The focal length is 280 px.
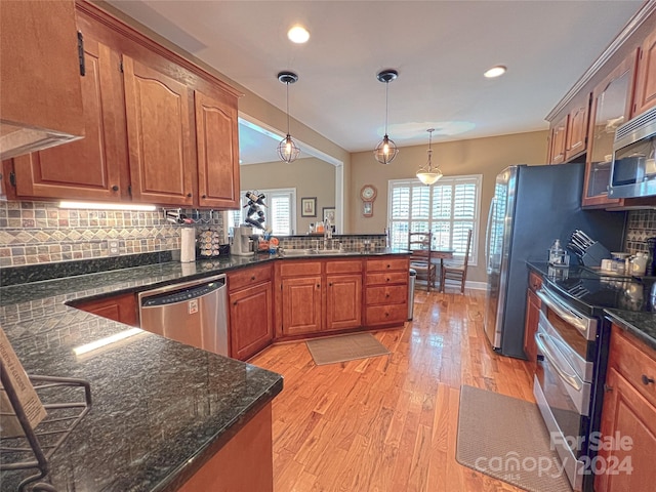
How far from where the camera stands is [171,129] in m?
2.06

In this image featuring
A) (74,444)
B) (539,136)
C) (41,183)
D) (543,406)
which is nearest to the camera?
(74,444)

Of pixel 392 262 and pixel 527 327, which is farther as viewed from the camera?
pixel 392 262

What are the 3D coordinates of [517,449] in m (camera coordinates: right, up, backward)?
(1.06, -1.14, -1.57)

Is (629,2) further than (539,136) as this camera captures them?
No

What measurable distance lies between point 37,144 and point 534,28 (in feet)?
9.51

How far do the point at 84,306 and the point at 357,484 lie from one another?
1580mm

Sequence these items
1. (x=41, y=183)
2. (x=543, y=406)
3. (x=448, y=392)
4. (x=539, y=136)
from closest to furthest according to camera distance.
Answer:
(x=41, y=183)
(x=543, y=406)
(x=448, y=392)
(x=539, y=136)

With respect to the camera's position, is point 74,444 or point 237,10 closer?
point 74,444

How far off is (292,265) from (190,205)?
1050 mm

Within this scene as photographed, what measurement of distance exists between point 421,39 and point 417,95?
1.02 m

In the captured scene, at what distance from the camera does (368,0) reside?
70.7 inches

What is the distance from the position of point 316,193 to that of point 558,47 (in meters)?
4.62

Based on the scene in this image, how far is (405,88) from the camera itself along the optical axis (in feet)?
9.82

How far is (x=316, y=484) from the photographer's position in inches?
53.9

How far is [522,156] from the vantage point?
4.56m

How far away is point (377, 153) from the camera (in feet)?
10.6

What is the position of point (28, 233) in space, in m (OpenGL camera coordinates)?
(-1.72, 0.07, -1.61)

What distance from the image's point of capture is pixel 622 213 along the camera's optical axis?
2350 mm

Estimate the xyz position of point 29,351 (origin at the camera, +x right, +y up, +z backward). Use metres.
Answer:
(-0.85, -0.30, -0.80)

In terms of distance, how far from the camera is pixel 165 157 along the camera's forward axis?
6.65 feet

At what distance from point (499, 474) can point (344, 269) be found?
1.90 metres

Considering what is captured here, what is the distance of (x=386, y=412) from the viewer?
1.86 metres
